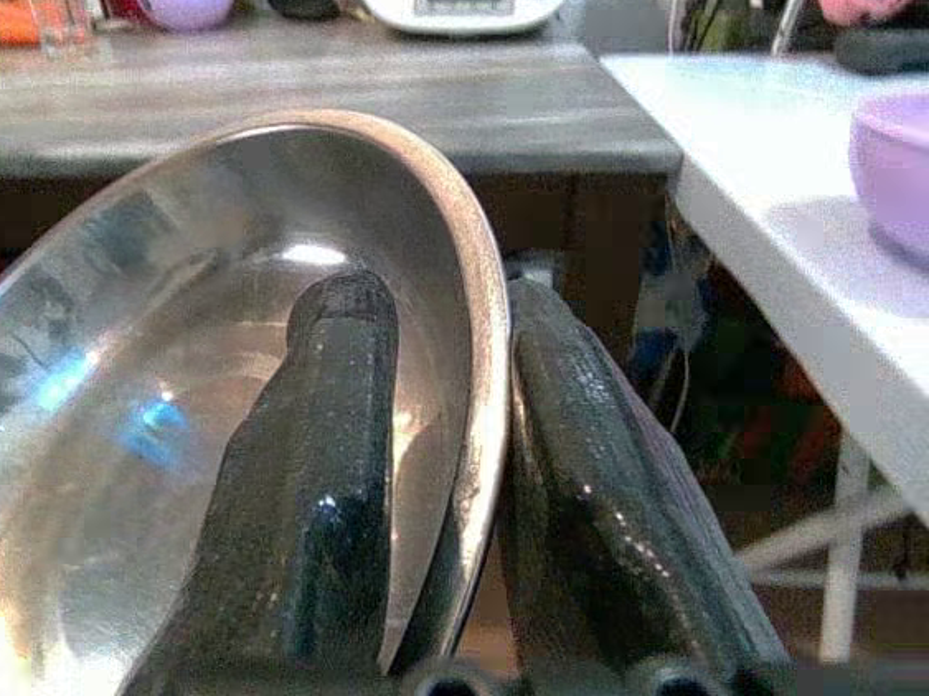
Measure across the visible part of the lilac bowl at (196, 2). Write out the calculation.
Real size: about 12.0 cm
Opposite edges: (139, 2), (231, 2)
Apparent size = 231 - 139 = 92 px
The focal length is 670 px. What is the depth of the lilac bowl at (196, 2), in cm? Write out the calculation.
Distance from the camera = focal length * real size / apparent size = 670 * 12.0 / 92 = 87.4 cm
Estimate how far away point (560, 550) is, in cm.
6.3
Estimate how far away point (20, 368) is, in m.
0.18
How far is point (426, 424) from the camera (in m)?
0.12
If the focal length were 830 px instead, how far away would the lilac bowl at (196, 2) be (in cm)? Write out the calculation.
Distance from the camera = focal length * real size / apparent size = 830 * 12.0 / 92 = 108.3 cm
